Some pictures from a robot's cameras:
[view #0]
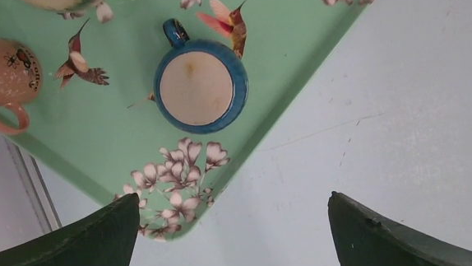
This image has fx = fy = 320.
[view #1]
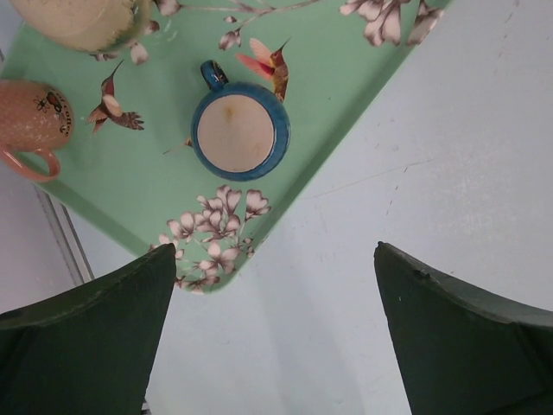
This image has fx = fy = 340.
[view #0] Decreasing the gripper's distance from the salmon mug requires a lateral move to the left.
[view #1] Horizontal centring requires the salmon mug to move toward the right.
